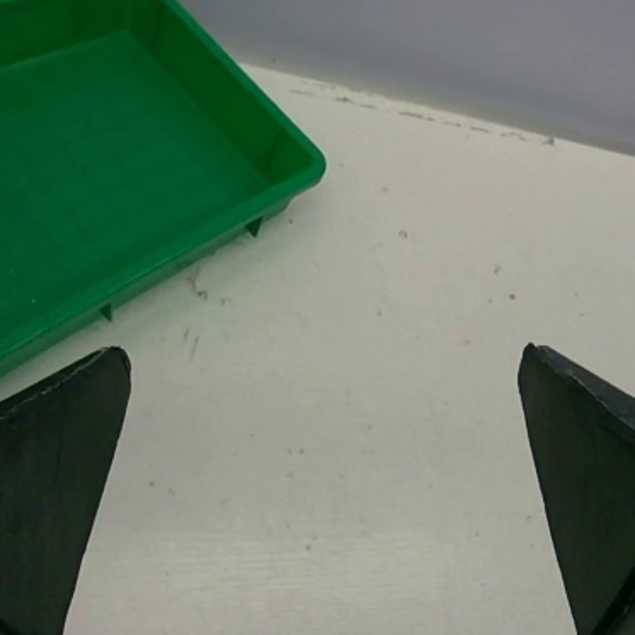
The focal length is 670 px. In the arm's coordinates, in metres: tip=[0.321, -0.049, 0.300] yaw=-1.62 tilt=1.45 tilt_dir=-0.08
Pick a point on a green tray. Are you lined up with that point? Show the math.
Green tray: at (2, 210)
Spot straight below the gripper: (184, 568)
Gap right in the image ≈ -0.156 m
Gap up in the image ≈ 0.216 m
Image right, in the arm's axes = (cos(yaw), sin(yaw)) = (cos(-1.62), sin(-1.62)) = (-0.049, -0.999)
Image up, in the arm's axes = (-sin(yaw), cos(yaw)) = (0.999, -0.049)
Move = gap right × image right + gap up × image up = -0.156 × (-0.049, -0.999) + 0.216 × (0.999, -0.049) = (0.223, 0.145) m
New position = tip + move = (0.321, -0.049) + (0.223, 0.145) = (0.544, 0.096) m
Length of the move = √(0.223² + 0.145²) = 0.266 m
Lined up (within 0.02 m)? 0.266 ≥ 0.02, so no
